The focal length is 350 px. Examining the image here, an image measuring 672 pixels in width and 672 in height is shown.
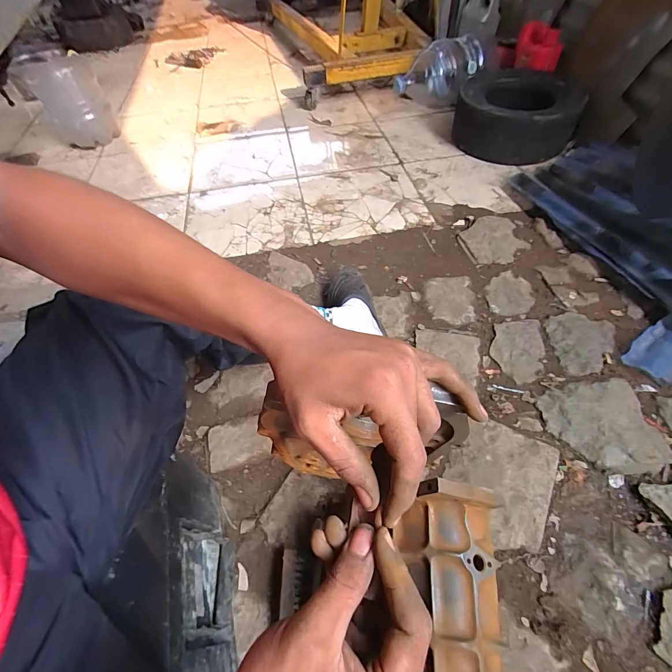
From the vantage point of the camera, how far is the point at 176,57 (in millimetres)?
2214

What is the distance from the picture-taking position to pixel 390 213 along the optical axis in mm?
1169

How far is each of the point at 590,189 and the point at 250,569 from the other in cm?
131.2

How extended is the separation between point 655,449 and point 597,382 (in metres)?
0.147

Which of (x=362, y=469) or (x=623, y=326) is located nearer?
(x=362, y=469)

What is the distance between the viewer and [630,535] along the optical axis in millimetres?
582

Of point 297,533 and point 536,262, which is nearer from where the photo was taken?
point 297,533

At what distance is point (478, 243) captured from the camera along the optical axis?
101.7 centimetres

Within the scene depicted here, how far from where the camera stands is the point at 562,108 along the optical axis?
3.755 ft

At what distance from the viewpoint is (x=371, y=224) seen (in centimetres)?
114.3

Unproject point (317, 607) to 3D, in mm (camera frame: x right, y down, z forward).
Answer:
(-10, 143, 185)

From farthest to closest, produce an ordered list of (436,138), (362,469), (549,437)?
(436,138)
(549,437)
(362,469)

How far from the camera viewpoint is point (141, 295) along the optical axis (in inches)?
10.35

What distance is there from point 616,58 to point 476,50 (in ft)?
1.747

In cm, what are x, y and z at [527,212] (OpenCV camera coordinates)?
(58.5, -37.7, 107.8)

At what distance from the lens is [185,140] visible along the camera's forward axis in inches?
62.07

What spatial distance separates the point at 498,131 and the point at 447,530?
1.217 m

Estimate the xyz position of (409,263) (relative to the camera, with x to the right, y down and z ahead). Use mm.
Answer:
(209, -207, 1009)

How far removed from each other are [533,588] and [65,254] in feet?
2.443

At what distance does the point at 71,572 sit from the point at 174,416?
208mm

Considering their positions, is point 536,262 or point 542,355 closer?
point 542,355

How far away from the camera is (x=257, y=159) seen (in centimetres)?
142.7

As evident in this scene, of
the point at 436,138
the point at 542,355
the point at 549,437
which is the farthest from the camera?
the point at 436,138
